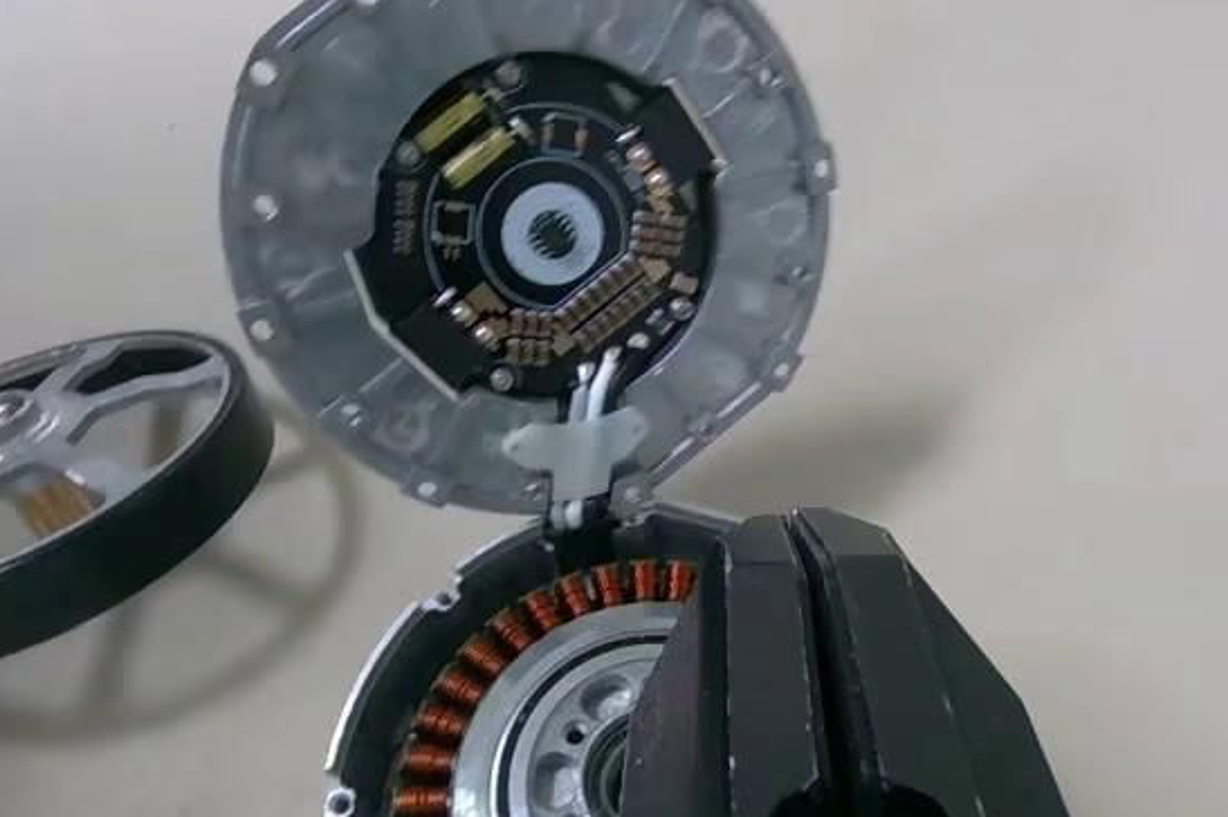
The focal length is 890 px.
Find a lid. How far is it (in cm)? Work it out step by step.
Position in the image: (526, 189)
Opposite edges: (294, 393), (769, 25)
Span in pixels = √((769 - 294)² + (393 - 25)²) = 601 px
True span ≈ 9.0 cm
Distance from the camera = focal length × true span / span in pixels = 890 × 9.0 / 601 = 13.3 cm
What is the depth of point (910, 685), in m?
0.067
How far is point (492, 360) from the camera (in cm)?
14.3
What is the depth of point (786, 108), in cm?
14.1
